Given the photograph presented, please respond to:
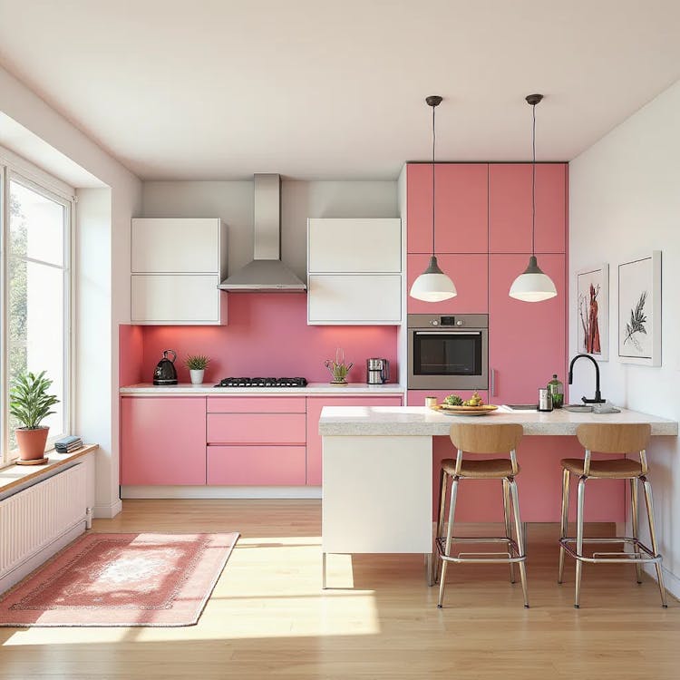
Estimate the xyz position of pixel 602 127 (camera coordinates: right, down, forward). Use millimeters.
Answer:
(1719, -1393, 4340)

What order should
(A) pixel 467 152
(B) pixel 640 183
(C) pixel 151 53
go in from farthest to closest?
(A) pixel 467 152 → (B) pixel 640 183 → (C) pixel 151 53

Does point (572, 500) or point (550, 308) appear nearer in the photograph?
point (572, 500)

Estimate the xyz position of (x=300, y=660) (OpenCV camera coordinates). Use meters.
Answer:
(-0.17, 1.35, 2.79)

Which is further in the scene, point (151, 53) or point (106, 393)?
point (106, 393)

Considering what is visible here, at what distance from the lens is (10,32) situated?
2.98 metres

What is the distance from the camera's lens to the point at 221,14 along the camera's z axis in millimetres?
2830

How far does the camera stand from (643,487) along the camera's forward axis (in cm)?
371

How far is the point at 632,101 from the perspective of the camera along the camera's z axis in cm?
384

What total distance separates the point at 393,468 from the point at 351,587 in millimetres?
694

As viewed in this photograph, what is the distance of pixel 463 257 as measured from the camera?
524 centimetres

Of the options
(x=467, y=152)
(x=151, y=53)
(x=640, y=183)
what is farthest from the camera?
(x=467, y=152)

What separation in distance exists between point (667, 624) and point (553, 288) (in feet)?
5.73

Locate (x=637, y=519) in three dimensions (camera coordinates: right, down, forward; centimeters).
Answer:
(174, 105, 387)

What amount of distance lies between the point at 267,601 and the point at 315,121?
9.52 ft

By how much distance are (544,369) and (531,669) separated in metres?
2.89

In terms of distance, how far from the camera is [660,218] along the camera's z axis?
3691 millimetres

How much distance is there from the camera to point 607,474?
3.40 meters

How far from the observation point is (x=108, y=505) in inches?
198

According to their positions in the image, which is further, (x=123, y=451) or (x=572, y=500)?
(x=123, y=451)

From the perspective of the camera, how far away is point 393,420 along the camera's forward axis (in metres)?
3.65

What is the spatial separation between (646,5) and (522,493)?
263cm

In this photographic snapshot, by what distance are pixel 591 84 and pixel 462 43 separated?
94 cm
